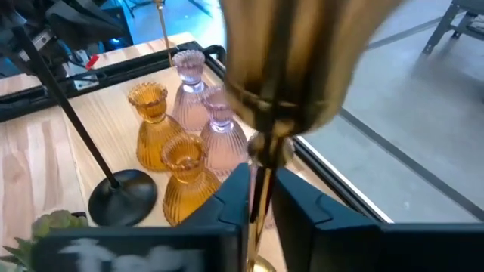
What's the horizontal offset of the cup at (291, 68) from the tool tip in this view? right by 0.002 m
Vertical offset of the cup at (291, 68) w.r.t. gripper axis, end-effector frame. up by 0.050 m
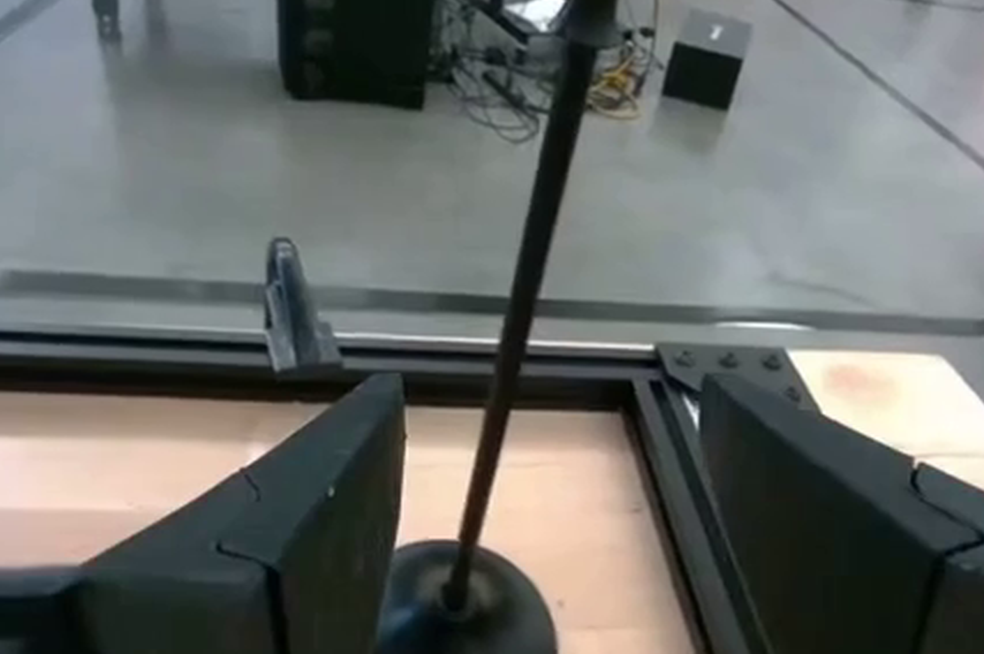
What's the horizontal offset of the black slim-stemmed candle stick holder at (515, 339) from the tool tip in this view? left by 0.007 m
